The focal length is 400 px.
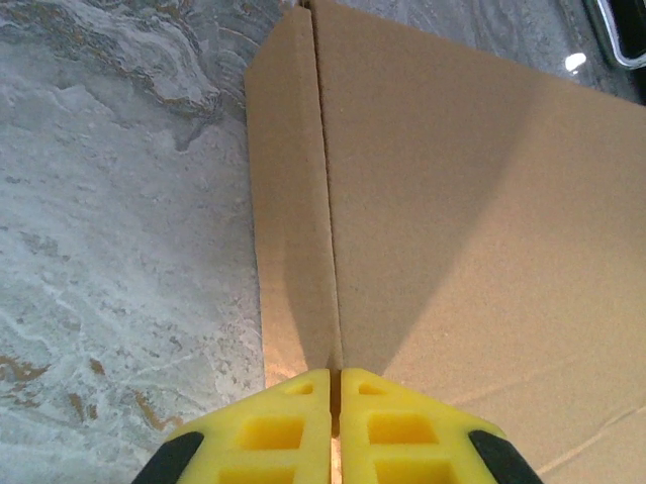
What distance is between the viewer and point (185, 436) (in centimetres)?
6.3

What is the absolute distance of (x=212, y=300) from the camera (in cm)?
11.7

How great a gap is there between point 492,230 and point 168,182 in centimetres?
9.8

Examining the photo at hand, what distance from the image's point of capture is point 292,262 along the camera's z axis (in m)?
0.103

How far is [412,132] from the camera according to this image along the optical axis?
10.9 cm

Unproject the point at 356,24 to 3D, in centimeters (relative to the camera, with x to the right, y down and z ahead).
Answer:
(0.9, -5.6, 10.2)

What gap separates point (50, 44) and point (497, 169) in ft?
0.428

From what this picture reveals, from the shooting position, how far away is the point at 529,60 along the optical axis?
0.739 ft

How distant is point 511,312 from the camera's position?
125mm

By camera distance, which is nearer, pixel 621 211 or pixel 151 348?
pixel 151 348

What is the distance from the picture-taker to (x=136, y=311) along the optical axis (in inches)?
4.15

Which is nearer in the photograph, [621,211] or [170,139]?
[170,139]

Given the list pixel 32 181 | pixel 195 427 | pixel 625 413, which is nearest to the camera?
pixel 195 427

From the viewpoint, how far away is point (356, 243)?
9.7 cm

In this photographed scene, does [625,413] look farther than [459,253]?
Yes

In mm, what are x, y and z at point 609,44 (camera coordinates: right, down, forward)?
(200, -138, 273)

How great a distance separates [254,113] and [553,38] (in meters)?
0.223

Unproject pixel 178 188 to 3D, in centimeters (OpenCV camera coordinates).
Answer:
(-4.1, -1.5, 11.4)

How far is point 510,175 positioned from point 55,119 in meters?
0.132

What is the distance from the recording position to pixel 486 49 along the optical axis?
202mm

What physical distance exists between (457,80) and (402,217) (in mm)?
50

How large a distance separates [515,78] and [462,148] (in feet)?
0.138

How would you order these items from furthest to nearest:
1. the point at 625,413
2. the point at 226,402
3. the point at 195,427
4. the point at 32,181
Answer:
1. the point at 625,413
2. the point at 226,402
3. the point at 32,181
4. the point at 195,427
